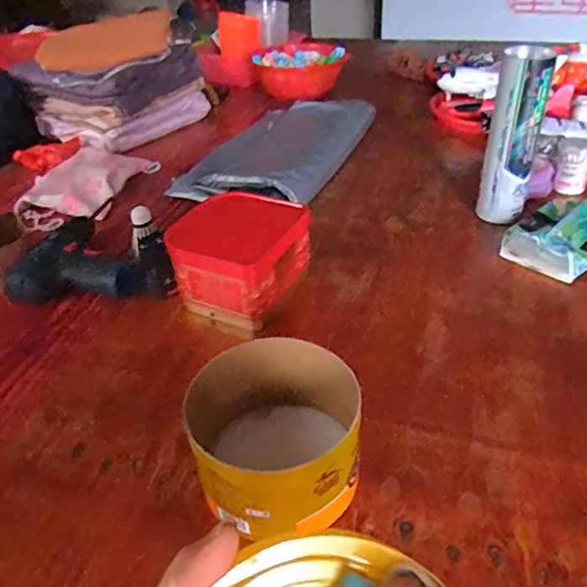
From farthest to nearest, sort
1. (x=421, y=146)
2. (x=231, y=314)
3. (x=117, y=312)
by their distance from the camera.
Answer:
(x=421, y=146) > (x=117, y=312) > (x=231, y=314)

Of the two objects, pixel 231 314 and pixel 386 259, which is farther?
pixel 386 259

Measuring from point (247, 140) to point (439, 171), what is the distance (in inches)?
15.10

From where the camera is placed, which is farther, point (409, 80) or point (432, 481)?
point (409, 80)

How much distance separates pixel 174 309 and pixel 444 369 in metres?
0.33

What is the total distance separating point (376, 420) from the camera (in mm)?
517

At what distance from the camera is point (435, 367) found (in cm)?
57.1

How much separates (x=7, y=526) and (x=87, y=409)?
13.0 cm

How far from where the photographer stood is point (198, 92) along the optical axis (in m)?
1.16

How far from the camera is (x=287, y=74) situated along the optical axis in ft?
4.03

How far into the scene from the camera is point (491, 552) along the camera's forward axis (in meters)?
0.41

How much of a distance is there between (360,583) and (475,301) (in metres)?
0.48

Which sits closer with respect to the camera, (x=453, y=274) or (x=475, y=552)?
(x=475, y=552)

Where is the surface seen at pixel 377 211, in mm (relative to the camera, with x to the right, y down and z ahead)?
(132, -129, 853)

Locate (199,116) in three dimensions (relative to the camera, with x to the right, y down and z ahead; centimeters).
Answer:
(-20.6, -38.9, 118.8)

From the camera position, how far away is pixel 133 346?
2.098 feet

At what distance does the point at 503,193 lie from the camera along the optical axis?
76.5 cm

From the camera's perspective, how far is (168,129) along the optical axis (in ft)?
3.76

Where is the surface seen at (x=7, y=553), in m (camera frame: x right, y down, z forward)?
(-0.235, 0.214, 0.444)

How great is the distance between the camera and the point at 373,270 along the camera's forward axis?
72.4 centimetres

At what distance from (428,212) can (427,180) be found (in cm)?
11.5

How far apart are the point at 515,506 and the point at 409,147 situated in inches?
29.77

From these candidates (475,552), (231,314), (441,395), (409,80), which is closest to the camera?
(475,552)
